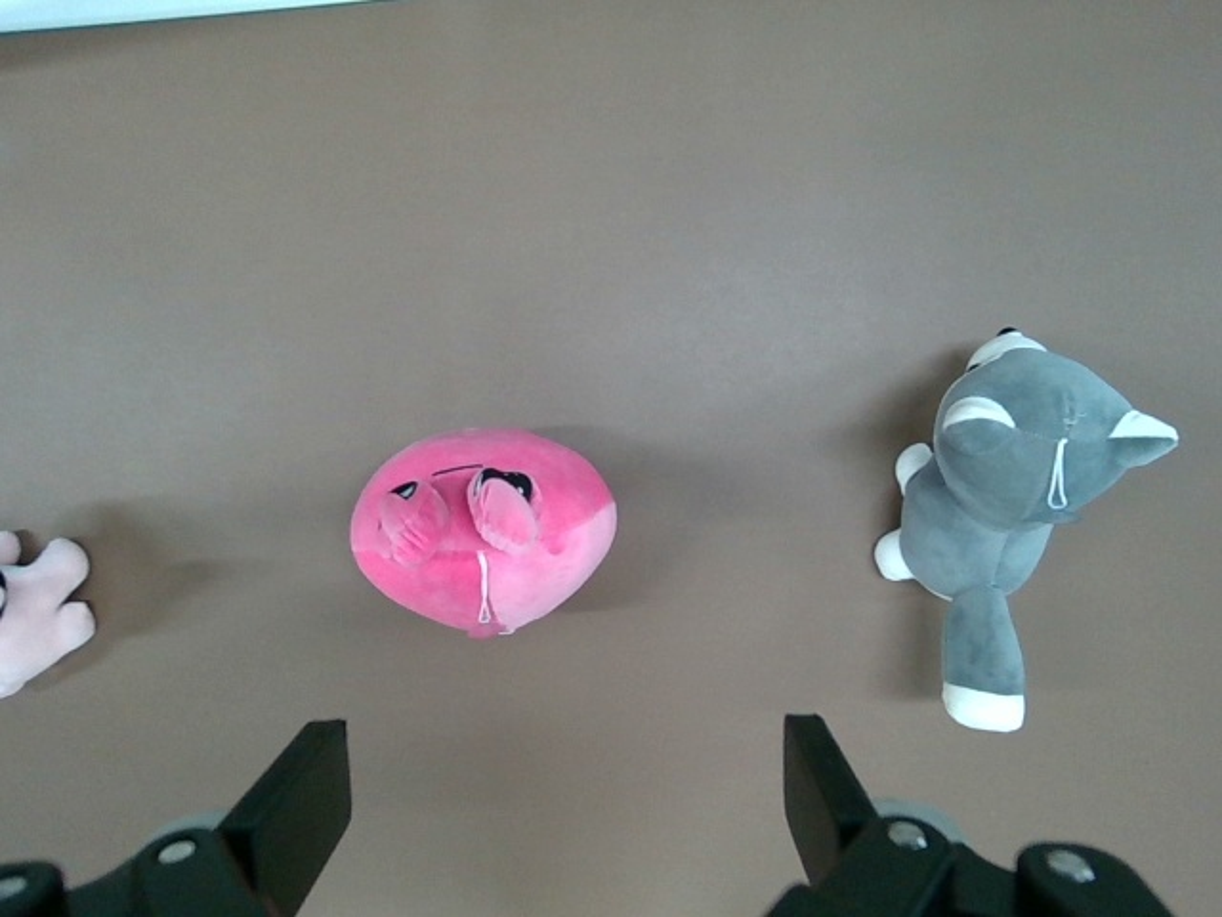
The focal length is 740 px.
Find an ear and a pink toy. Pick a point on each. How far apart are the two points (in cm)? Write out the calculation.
Ear: pixel (1138, 440), depth ≈ 44.5 cm
Pink toy: pixel (482, 526), depth ≈ 43.5 cm
Difference across the image ≈ 40.0 cm
Depth difference = 44.5 - 43.5 = 1.0 cm
Distance = √(difference across the image² + depth difference²) = √(40.0² + 1.0²) = 40.0 cm
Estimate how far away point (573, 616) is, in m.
0.627
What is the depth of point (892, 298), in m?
0.590
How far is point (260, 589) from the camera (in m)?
0.634
